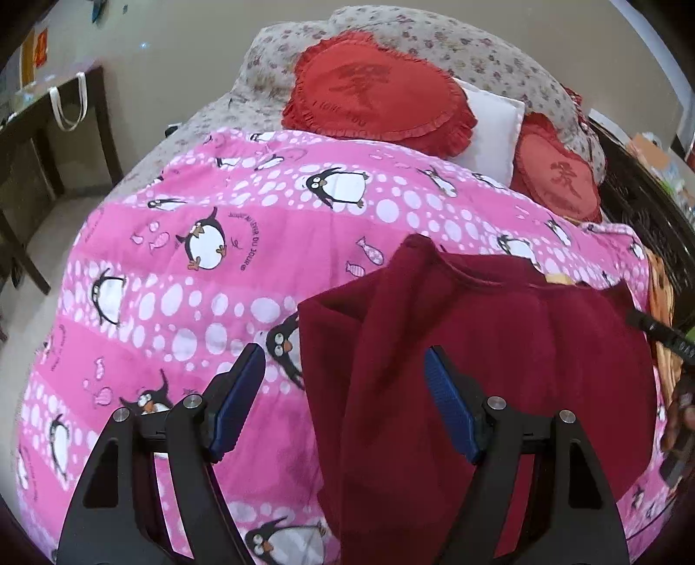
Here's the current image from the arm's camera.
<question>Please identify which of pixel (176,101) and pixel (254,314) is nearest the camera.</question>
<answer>Pixel (254,314).</answer>
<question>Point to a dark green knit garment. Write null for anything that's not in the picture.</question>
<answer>null</answer>
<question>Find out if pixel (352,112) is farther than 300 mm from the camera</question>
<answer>Yes.</answer>
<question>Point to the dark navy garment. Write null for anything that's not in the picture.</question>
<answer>null</answer>
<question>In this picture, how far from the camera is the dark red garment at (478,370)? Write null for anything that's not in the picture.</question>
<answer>~140 mm.</answer>
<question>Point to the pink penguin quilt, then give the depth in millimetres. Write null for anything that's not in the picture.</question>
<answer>(196,283), 169 mm</answer>
